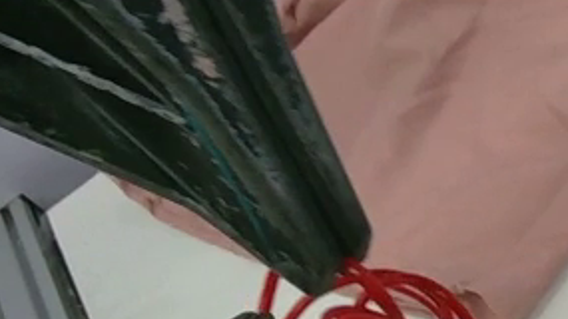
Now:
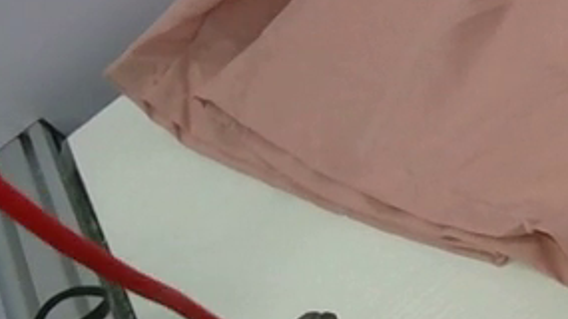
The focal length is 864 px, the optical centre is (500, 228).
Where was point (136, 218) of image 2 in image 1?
[110, 283]
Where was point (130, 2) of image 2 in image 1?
hidden
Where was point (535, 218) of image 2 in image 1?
[465, 280]
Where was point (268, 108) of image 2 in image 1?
hidden
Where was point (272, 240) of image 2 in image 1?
[236, 302]
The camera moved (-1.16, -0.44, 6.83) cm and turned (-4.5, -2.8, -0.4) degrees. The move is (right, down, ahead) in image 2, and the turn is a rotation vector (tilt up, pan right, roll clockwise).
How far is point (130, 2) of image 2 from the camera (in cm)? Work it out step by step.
In image 1: hidden, so can't triangulate
Depth by eye ≈ 59.9 cm
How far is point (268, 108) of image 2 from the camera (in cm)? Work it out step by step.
In image 1: hidden, so can't triangulate
Depth by eye ≈ 50.8 cm
